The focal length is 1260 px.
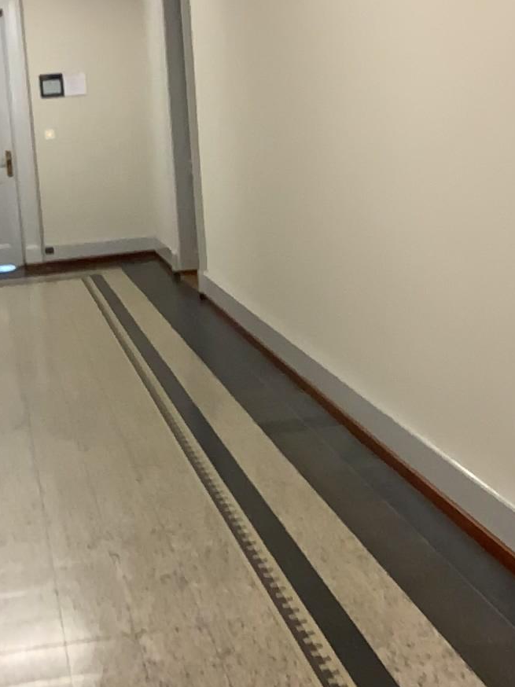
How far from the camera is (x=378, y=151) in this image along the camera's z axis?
15.9ft

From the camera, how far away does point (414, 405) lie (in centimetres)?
478

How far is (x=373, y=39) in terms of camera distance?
15.6ft

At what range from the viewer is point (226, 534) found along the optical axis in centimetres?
435

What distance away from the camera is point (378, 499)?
4688 millimetres

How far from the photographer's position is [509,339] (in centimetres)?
384

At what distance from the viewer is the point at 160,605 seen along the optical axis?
3.80 m
